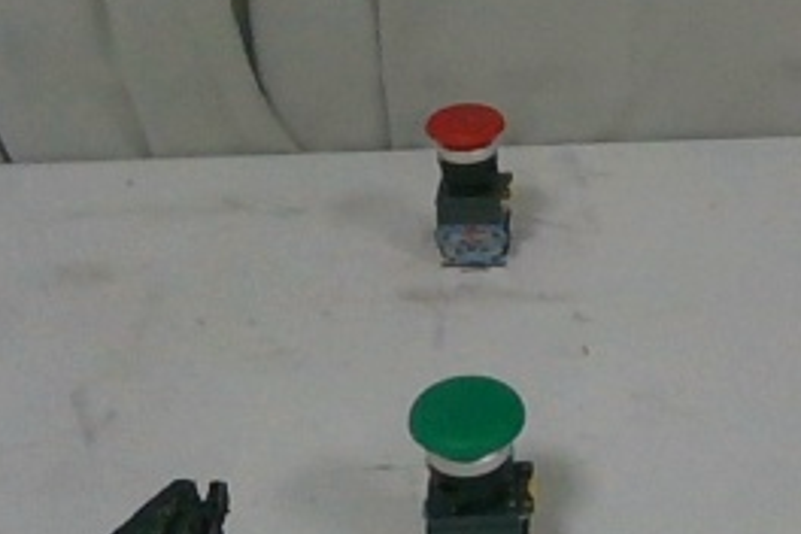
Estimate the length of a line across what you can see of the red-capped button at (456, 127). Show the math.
Real size ≈ 3.7 cm
Edge pixels: (426, 127), (502, 127)
Apparent size = 502 − 426 = 76 px
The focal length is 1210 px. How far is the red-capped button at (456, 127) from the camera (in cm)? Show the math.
Depth = focal length × real size / apparent size = 1210 × 3.7 / 76 = 58.9 cm
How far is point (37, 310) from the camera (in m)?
0.59
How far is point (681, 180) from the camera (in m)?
0.68
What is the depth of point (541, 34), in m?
0.67
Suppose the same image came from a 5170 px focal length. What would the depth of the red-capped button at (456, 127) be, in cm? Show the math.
Depth = focal length × real size / apparent size = 5170 × 3.7 / 76 = 251.7 cm
